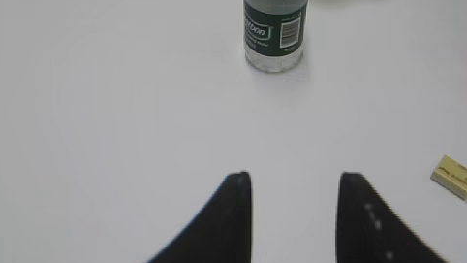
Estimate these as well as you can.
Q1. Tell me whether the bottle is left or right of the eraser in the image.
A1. left

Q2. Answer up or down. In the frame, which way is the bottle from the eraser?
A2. up

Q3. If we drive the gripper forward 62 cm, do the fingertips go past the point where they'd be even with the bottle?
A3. yes

